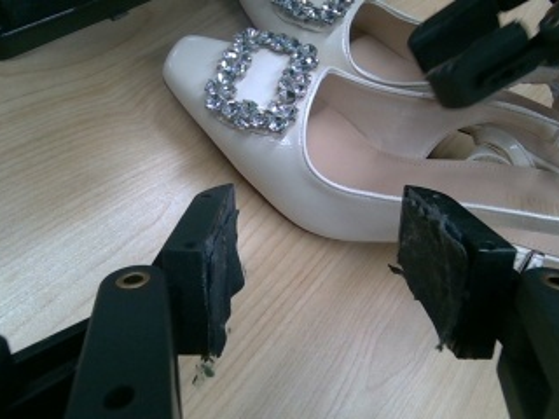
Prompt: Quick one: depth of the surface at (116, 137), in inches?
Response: The surface at (116, 137) sits about 7.0 in away.

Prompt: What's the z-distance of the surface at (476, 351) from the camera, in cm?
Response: 8.0 cm or so.

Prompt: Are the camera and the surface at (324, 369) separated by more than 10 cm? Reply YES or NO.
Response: YES

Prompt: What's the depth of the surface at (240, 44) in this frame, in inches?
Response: It's roughly 6.8 in from the lens.

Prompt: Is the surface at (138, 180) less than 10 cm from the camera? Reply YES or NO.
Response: NO

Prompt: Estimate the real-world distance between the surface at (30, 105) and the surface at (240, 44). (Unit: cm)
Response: I'd say 9.7 cm.

